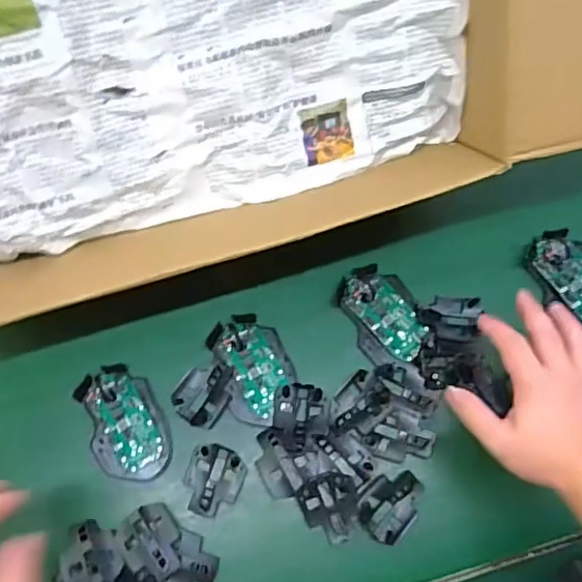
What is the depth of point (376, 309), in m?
0.58
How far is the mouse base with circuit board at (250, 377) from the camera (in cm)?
57.5
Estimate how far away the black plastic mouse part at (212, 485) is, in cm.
55.8
